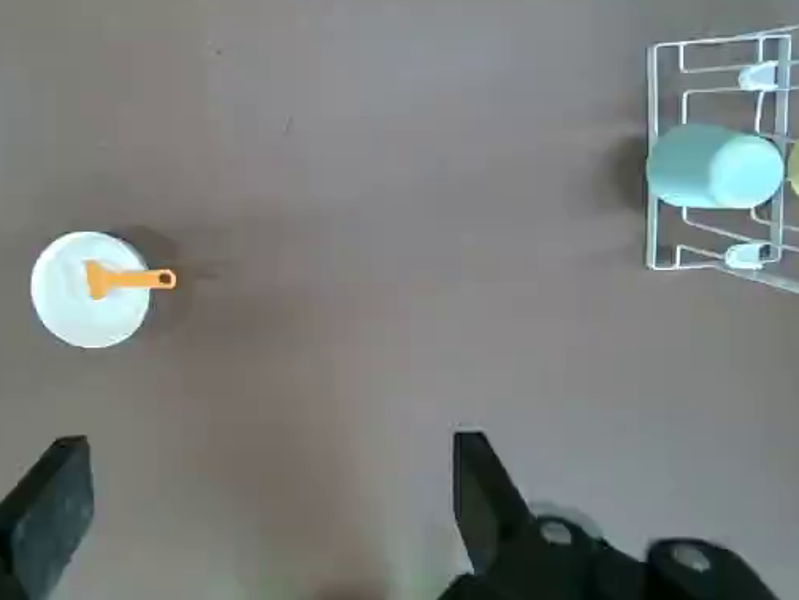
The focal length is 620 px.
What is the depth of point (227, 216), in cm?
64.3
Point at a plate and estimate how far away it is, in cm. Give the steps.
Pixel: (80, 289)
Endpoints: (30, 290), (148, 290)
Span in pixels = 148 - 30 = 118 px
Physical span ≈ 11.6 cm
Distance from the camera = focal length × physical span / span in pixels = 620 × 11.6 / 118 = 60.9 cm
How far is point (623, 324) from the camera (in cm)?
65.1
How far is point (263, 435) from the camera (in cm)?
68.0
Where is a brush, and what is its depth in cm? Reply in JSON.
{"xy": [130, 280], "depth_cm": 61.8}
